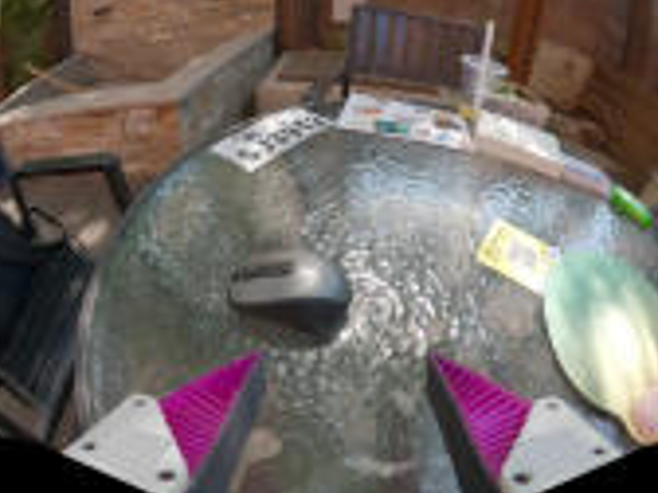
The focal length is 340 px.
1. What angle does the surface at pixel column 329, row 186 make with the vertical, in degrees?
90 degrees.
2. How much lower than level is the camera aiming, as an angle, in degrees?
45 degrees.
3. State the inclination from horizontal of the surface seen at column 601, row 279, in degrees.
1 degree.
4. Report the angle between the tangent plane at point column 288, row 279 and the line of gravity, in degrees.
73 degrees.
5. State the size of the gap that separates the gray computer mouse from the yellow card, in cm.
14.8cm.
